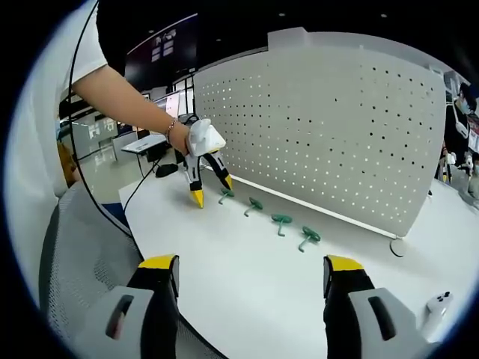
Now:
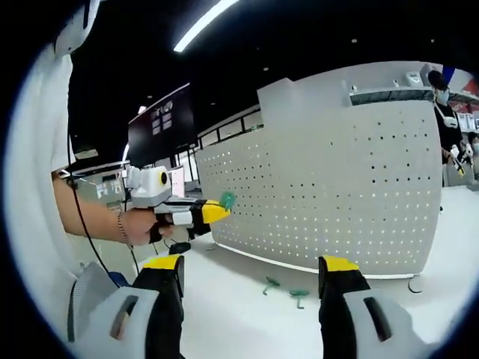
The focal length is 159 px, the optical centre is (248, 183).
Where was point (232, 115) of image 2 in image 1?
[237, 53]
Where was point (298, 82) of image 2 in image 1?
[313, 34]
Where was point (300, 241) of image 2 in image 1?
[288, 176]
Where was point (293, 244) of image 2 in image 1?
[281, 177]
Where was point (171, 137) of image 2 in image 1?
[170, 65]
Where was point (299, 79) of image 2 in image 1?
[315, 32]
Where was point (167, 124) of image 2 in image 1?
[168, 51]
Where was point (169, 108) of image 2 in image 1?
[172, 35]
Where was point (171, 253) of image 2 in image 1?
[157, 176]
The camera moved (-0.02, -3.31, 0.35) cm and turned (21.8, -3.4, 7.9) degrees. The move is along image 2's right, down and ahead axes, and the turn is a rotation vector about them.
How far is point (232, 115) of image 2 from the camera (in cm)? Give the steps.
Same point in image 1: (237, 53)
Lens distortion: too large to triangulate
Depth by eye ~ 416.9 cm
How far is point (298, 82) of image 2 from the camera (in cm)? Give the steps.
Same point in image 1: (313, 34)
Lens distortion: too large to triangulate
Depth by eye ~ 242.7 cm
